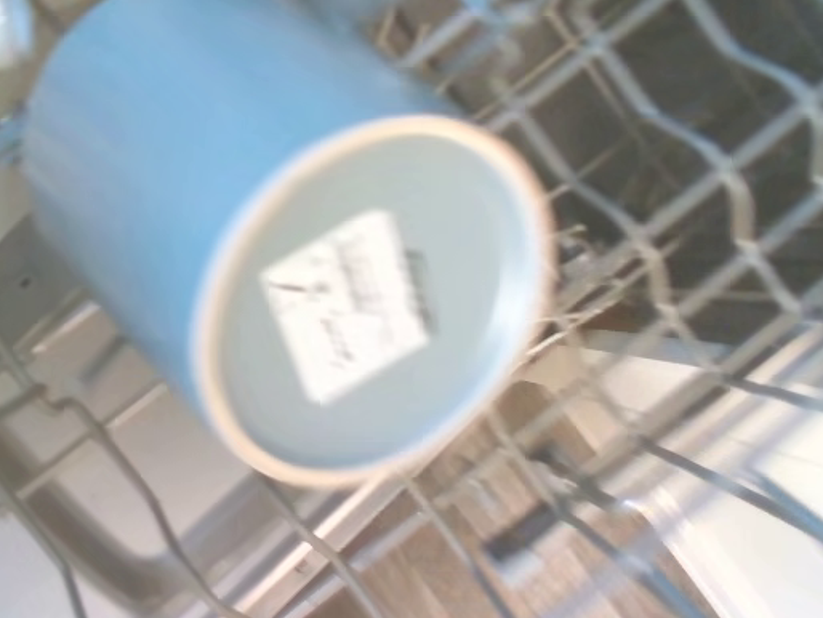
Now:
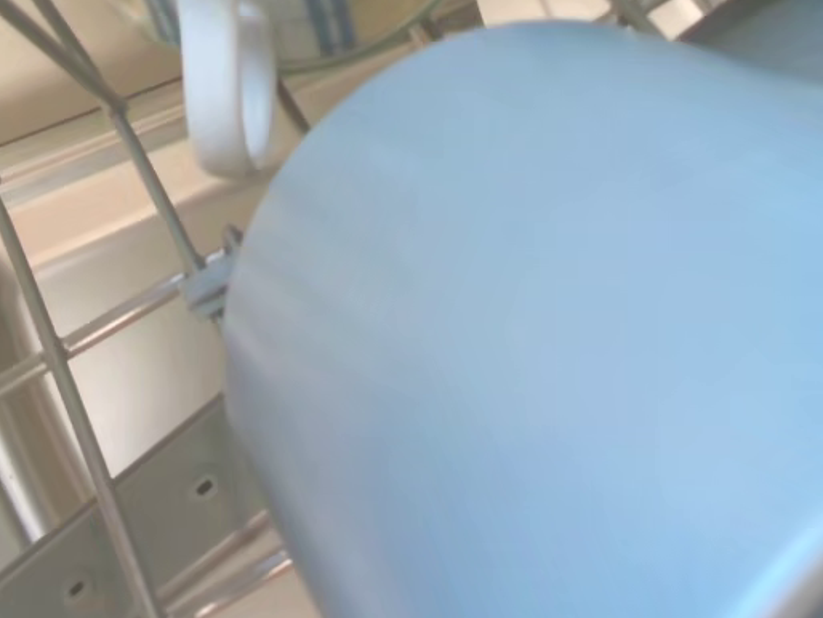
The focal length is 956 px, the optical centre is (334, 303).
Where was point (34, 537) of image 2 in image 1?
out of view
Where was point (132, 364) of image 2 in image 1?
out of view
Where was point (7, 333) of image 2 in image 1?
out of view
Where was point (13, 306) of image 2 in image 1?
out of view
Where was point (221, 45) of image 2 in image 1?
out of view
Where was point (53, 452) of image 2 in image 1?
out of view
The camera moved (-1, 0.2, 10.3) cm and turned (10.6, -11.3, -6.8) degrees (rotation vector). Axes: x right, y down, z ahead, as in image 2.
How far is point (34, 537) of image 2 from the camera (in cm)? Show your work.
Match in image 1: out of view, so can't triangulate
Depth ~ 42.2 cm
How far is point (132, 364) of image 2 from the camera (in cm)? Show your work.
Match in image 1: out of view, so can't triangulate
Depth ~ 46.8 cm
